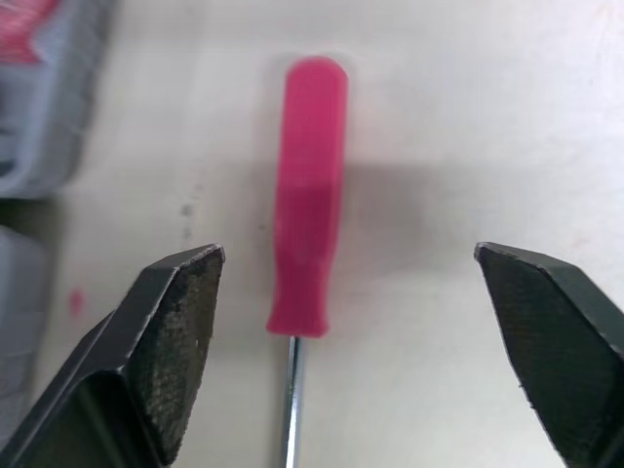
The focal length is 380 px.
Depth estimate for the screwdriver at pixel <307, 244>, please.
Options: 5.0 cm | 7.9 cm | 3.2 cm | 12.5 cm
12.5 cm
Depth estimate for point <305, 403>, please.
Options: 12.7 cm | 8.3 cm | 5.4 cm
12.7 cm
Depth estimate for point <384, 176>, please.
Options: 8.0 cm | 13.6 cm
13.6 cm
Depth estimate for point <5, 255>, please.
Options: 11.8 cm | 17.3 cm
11.8 cm
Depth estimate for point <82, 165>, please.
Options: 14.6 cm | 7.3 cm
14.6 cm
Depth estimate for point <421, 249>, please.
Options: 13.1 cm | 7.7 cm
13.1 cm
